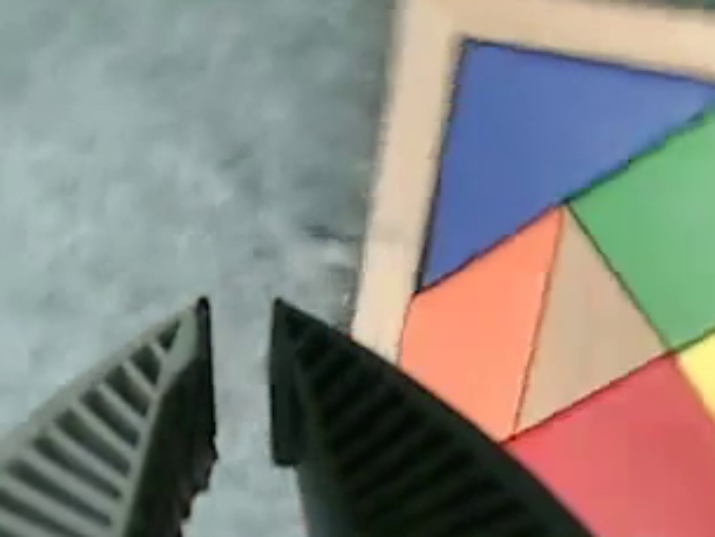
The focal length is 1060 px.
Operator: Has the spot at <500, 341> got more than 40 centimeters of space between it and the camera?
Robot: nope
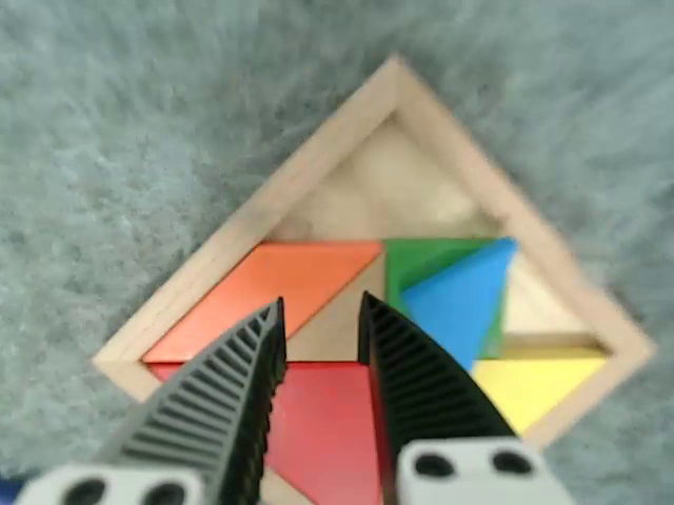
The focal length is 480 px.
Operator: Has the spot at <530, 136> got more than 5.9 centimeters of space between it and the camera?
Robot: yep
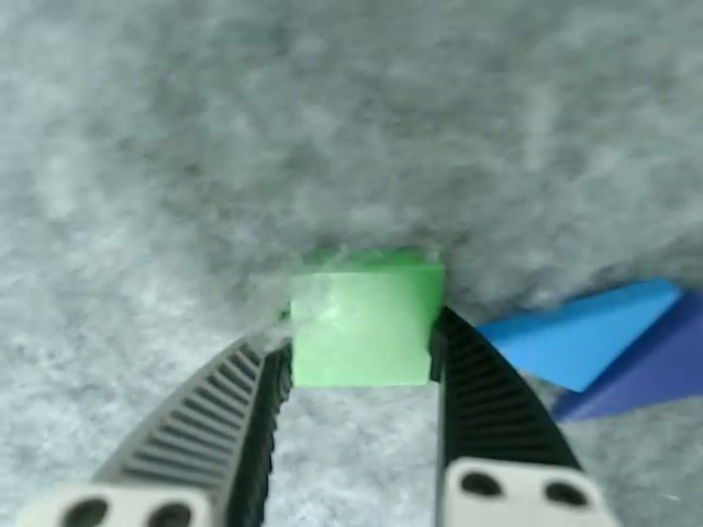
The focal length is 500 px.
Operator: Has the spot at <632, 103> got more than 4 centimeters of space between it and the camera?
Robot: yep
